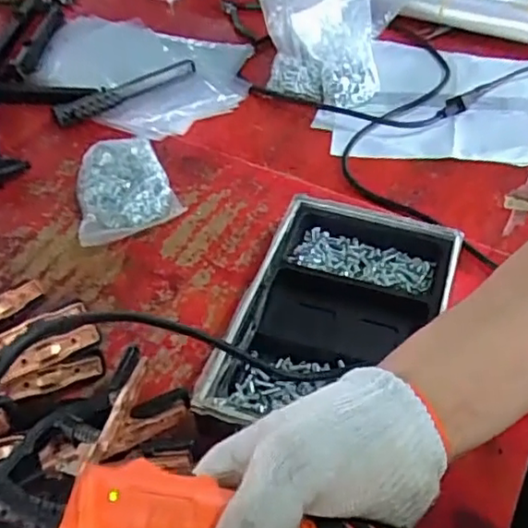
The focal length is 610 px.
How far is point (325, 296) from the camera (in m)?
0.47
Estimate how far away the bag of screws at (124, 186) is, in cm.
59.4
